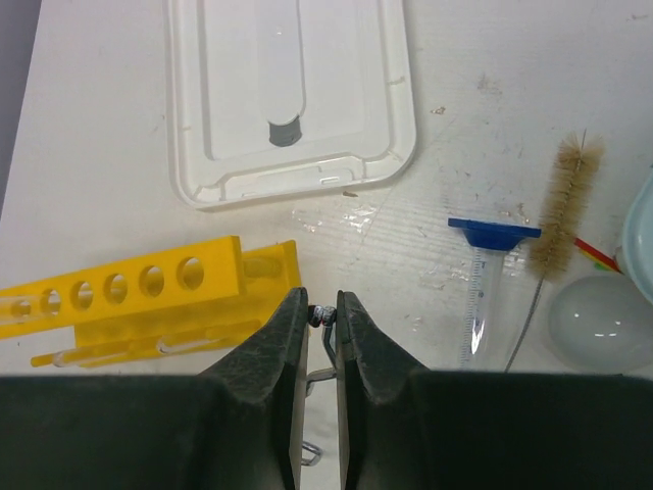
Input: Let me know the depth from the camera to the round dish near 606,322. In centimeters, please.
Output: about 27.8 centimeters
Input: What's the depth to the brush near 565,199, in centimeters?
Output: about 29.4 centimeters
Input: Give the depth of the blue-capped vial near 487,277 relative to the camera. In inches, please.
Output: about 12.3 inches
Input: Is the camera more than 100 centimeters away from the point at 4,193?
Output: no
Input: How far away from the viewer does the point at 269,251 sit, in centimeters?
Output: about 35.7 centimeters
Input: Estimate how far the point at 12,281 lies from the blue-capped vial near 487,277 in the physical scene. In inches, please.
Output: about 18.8 inches
